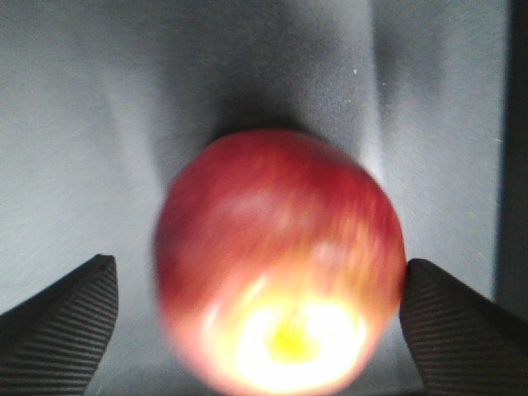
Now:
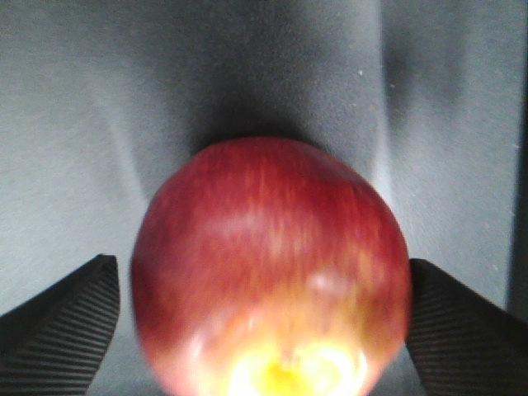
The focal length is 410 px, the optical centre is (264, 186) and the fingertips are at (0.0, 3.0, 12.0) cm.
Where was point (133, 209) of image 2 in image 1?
[145, 197]
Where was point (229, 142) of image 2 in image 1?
[238, 134]
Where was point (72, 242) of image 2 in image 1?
[86, 229]
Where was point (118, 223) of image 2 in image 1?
[130, 211]
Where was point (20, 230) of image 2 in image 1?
[36, 218]
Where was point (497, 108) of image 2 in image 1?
[479, 105]
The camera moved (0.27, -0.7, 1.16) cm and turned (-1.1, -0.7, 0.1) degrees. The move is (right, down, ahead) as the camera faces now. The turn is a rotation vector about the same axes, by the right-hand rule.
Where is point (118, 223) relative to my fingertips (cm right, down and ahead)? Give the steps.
Match in image 1: (130, 211)
Lens distortion: small
Corrected for the turn = (130, 211) rotated by (1.1, 0.7, -0.1) degrees = (136, 203)
Disparity in y = 203 - 223 = -20 px
Pixels from centre = 203 - 186 = 17 px
Depth = (focal length * move down - pixels from centre * move ahead) / disparity = (410 * (-0.7) - 17 * 1.16) / (-20) = (-287 - 19.72) / (-20) = -306.72 / (-20) = 15.3 cm
Right of the camera = (x - centre x) * depth / focal length = (118 - 264) * 15.3 / 410 = -5.4 cm
Down from the camera = (y - centre y) * depth / focal length = (223 - 186) * 15.3 / 410 = 1.4 cm
Offset = (right, down, depth) - fingertips = (-5.4, 1.4, 15.3) - (0.0, 3.0, 12.0) = (-5.4, -1.6, 3.3) cm
If I closed now, would that point be between the fingertips? no
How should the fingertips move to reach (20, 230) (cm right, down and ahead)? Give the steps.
Match in image 1: (36, 218)
Lens distortion: small
Corrected for the turn = (36, 218) rotated by (1.1, 0.7, -0.1) degrees = (43, 210)
Disparity in x = 43 - 20 = 23 px
Pixels from centre = 43 - 264 = -221 px
Depth = (focal length * move right - pixels from centre * move ahead) / disparity = (410 * 0.27 - (-221) * 1.16) / 23 = (110.7 - (-256.36)) / 23 = 367.06 / 23 = 16.0 cm
Right of the camera = (x - centre x) * depth / focal length = (20 - 264) * 16.0 / 410 = -9.5 cm
Down from the camera = (y - centre y) * depth / focal length = (230 - 186) * 16.0 / 410 = 1.7 cm
Offset = (right, down, depth) - fingertips = (-9.5, 1.7, 16.0) - (0.0, 3.0, 12.0) = (-9.5, -1.3, 4.0) cm
If I closed now, would that point be between the fingertips? no
